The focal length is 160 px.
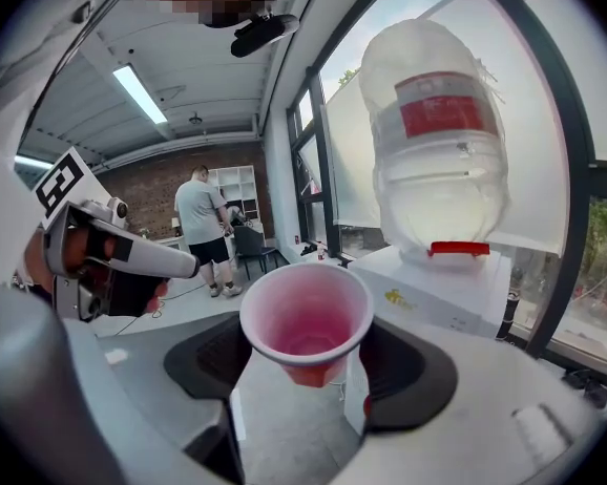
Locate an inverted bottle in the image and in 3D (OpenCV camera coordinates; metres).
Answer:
(436, 133), at (0.182, -0.146, 0.149)

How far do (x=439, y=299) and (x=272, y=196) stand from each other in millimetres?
3099

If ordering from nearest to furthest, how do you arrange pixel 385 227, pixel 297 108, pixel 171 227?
pixel 385 227, pixel 297 108, pixel 171 227

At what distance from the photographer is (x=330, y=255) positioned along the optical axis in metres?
1.72

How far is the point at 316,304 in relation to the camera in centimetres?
10.6

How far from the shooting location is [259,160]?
122.63 inches

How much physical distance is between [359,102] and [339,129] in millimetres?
341

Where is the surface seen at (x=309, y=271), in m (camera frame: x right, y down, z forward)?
(0.004, 0.019, 0.102)

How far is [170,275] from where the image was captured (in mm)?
114

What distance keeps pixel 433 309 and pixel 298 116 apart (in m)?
2.76

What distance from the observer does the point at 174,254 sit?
11.6cm

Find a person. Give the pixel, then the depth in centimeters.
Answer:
[203, 222], 146.9 centimeters

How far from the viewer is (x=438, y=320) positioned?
0.542 ft

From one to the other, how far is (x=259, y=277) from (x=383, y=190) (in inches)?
92.19

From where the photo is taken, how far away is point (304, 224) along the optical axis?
256.9 centimetres

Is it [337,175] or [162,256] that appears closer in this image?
[162,256]

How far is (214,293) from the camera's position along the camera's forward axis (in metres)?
1.86

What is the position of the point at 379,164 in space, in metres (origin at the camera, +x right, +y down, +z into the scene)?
(0.144, -0.147, 0.261)
